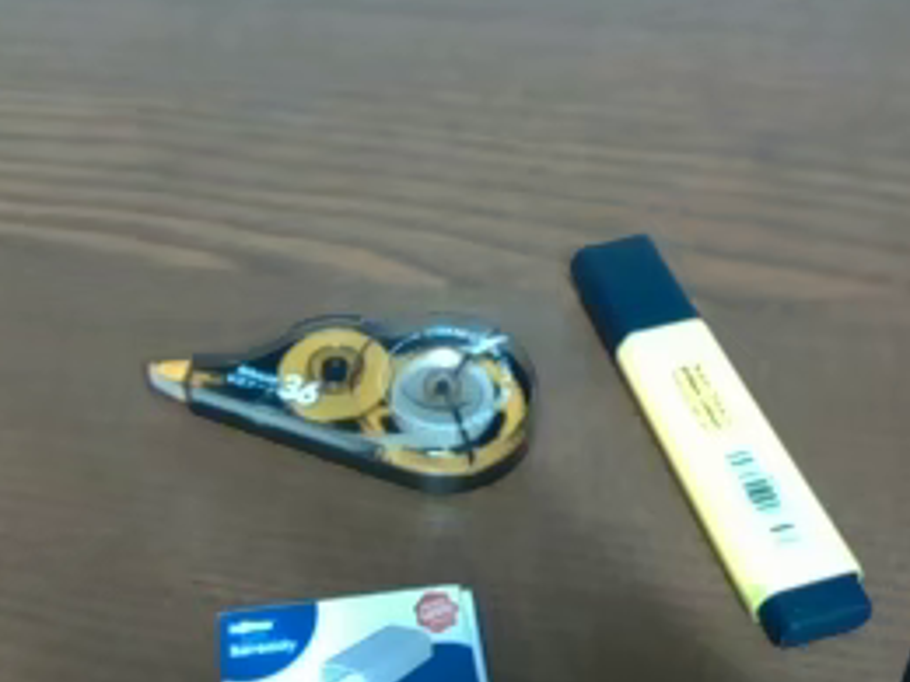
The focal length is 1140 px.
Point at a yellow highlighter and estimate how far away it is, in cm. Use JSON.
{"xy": [792, 564], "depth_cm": 24.0}
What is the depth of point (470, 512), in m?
0.269
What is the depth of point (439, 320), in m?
0.314
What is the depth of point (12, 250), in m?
0.340
